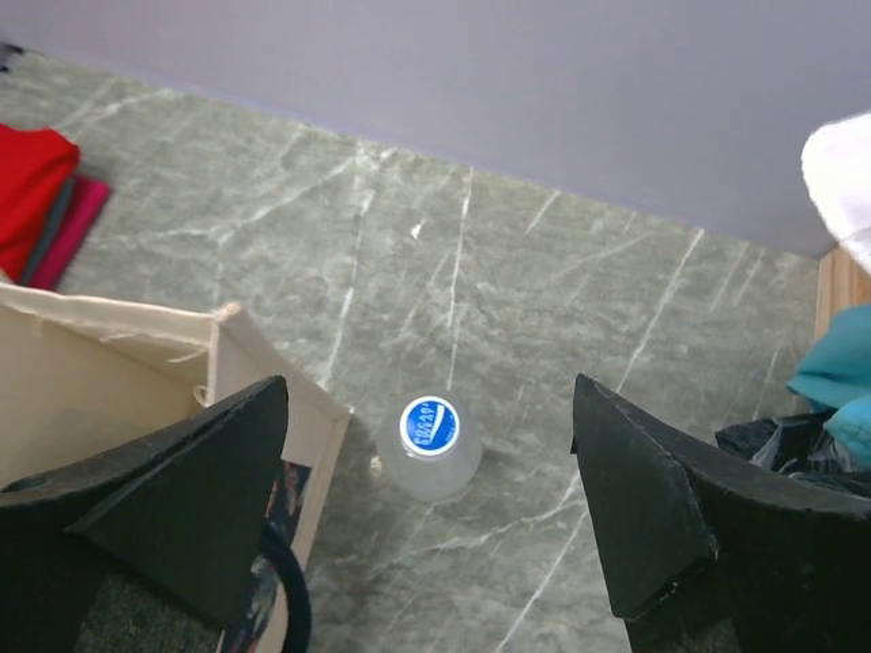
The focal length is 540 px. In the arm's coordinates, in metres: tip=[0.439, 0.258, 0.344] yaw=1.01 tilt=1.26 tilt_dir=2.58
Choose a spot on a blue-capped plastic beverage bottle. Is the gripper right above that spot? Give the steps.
Blue-capped plastic beverage bottle: at (428, 441)
Going straight down, the gripper lands at: (437, 452)
Error right in the image ≈ -0.005 m
Error up in the image ≈ 0.005 m
Image right, in the arm's axes = (cos(yaw), sin(yaw)) = (cos(1.01), sin(1.01)) = (0.532, 0.847)
Image up, in the arm's axes = (-sin(yaw), cos(yaw)) = (-0.847, 0.532)
Move = error right × image right + error up × image up = -0.005 × (0.532, 0.847) + 0.005 × (-0.847, 0.532) = (-0.007, -0.002) m
New position = tip + move = (0.439, 0.258) + (-0.007, -0.002) = (0.432, 0.256) m
Length of the move = √((-0.007)² + (-0.002)²) = 0.007 m
Lined up (within 0.02 m)? 0.007 < 0.02, so yes
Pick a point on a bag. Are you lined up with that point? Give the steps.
Bag: at (101, 373)
Going straight down, the gripper lands at: (437, 452)
Error right in the image ≈ -0.219 m
Error up in the image ≈ 0.059 m
Image right, in the arm's axes = (cos(yaw), sin(yaw)) = (cos(1.01), sin(1.01)) = (0.532, 0.847)
Image up, in the arm's axes = (-sin(yaw), cos(yaw)) = (-0.847, 0.532)
Move = error right × image right + error up × image up = -0.219 × (0.532, 0.847) + 0.059 × (-0.847, 0.532) = (-0.166, -0.154) m
New position = tip + move = (0.439, 0.258) + (-0.166, -0.154) = (0.273, 0.104) m
Length of the move = √((-0.166)² + (-0.154)²) = 0.226 m
Lined up (within 0.02 m)? 0.226 ≥ 0.02, so no
